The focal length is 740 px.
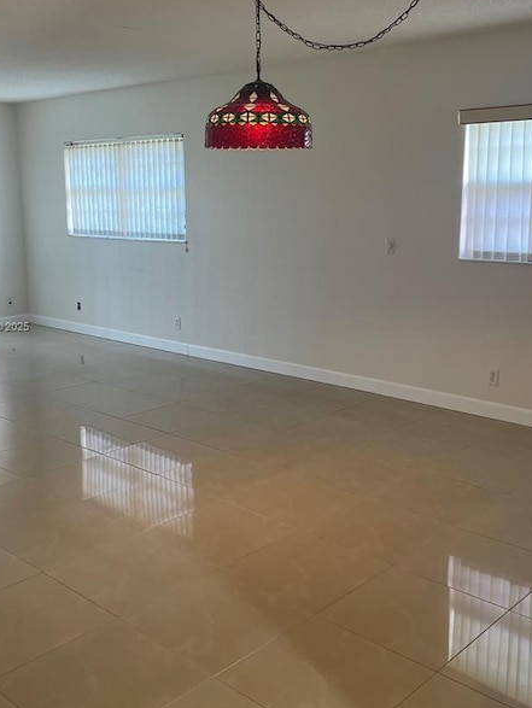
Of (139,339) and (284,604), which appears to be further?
(139,339)

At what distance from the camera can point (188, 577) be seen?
10.2ft

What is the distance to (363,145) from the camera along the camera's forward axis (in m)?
5.51

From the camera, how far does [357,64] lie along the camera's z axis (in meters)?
5.44

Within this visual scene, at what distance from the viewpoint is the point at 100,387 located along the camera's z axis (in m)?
6.09

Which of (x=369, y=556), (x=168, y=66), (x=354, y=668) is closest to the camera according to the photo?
(x=354, y=668)

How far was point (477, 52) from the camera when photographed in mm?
4798

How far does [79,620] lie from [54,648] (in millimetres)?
177

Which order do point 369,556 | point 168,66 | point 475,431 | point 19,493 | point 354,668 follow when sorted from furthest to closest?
point 168,66, point 475,431, point 19,493, point 369,556, point 354,668

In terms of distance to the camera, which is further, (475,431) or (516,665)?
(475,431)

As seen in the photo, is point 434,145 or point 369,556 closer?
point 369,556

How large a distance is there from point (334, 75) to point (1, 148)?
468 cm

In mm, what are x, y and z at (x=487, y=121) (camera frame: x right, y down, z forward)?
(1456, -1529, 4811)

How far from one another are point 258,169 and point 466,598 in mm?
4274

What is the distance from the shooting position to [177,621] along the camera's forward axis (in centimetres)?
279

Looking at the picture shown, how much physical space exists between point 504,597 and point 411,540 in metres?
0.54

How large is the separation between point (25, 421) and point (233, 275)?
7.71ft

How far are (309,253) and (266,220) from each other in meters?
0.56

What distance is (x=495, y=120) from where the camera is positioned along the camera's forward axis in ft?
15.7

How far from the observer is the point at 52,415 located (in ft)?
17.5

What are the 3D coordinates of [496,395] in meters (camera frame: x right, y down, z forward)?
(1.59, 0.28, 5.13)

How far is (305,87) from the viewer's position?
5805mm

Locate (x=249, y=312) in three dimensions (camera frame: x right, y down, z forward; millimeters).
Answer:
(-152, -370, 6611)
